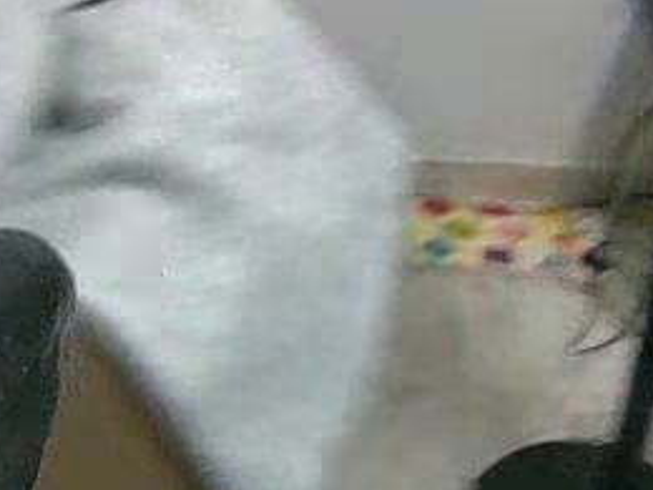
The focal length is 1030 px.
Give the depth of pixel [154, 8] relative to the camera.
(A) 285 millimeters
(B) 471 millimeters
(A)
Ranking pixel [217, 111] and pixel [139, 453] by distance from the camera, which comes out farther?
(A) pixel [217, 111]
(B) pixel [139, 453]
(A)
Which of pixel [335, 217] and pixel [199, 197] is at the greater distance from the camera?
(A) pixel [199, 197]
(B) pixel [335, 217]
(B)
Camera distance of pixel [119, 174]?
(A) 452 millimeters
(B) 231 millimeters
(B)
Distance of pixel [1, 64] from the lens?
(A) 386 millimeters
(B) 101 millimeters
(C) 197 millimeters
(D) 757 millimeters
(C)
